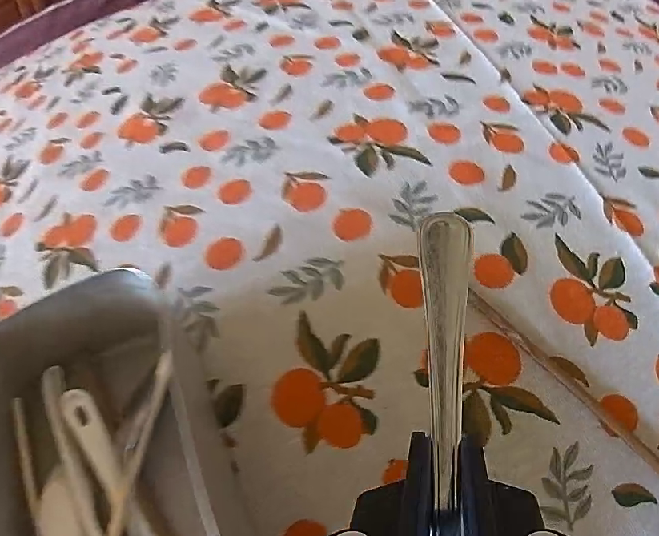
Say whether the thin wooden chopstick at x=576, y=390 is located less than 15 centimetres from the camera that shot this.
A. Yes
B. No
B. No
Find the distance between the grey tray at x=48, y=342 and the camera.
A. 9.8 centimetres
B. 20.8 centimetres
B. 20.8 centimetres
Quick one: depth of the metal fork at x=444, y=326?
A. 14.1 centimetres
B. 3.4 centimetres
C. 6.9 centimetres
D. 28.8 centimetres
A. 14.1 centimetres
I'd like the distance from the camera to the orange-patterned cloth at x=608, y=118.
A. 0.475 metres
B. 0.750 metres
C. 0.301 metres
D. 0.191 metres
C. 0.301 metres
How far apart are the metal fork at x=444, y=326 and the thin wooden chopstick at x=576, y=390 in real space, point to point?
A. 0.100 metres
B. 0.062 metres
A. 0.100 metres
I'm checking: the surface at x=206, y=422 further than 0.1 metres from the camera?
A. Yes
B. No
A. Yes
